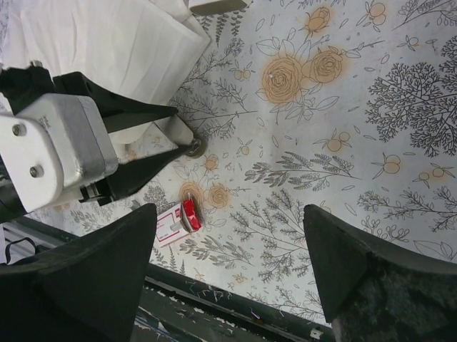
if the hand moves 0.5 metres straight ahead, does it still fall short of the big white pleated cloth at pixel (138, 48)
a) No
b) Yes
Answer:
a
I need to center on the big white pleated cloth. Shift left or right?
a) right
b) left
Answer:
b
